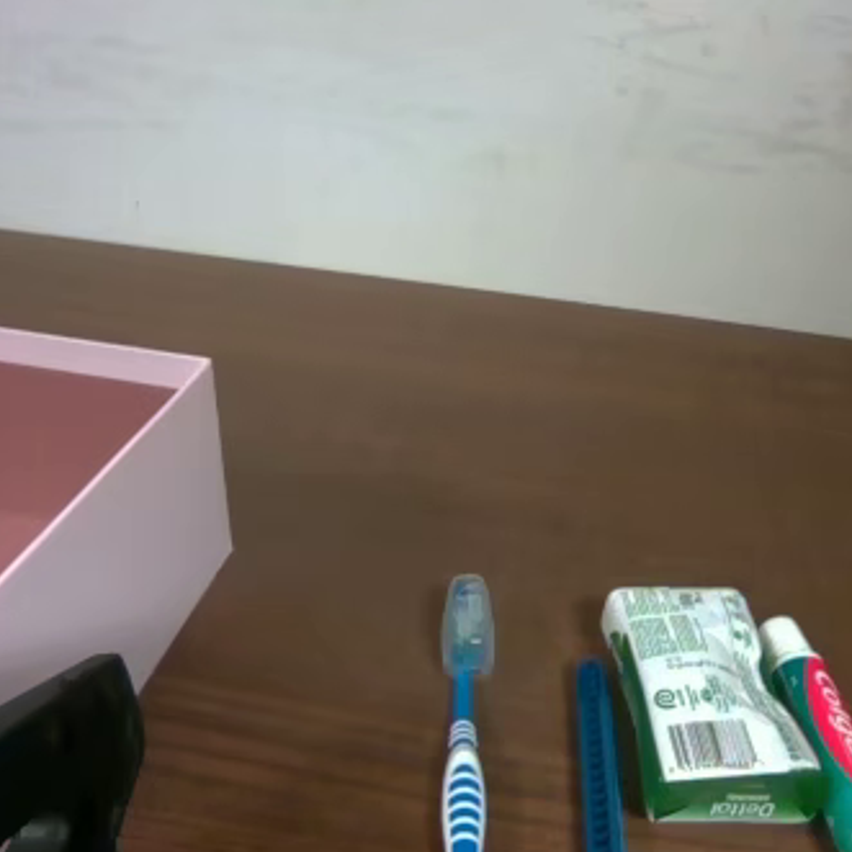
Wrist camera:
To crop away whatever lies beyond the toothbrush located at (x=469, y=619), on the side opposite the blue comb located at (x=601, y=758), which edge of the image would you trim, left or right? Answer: left
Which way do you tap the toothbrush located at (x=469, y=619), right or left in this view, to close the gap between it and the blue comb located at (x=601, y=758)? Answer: right
